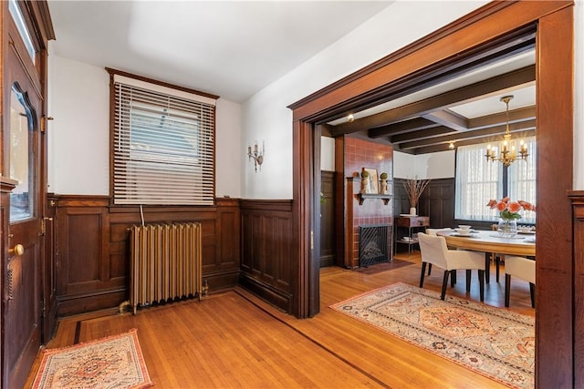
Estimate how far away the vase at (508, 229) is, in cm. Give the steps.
Endpoints: (497, 229), (517, 229)
Real size ~ 27.0 cm
Size in the image = 517 - 497 = 20 px
Focal length ~ 280 px
Distance = focal length * real size / size in the image = 280 * 27.0 / 20 = 378.0 cm
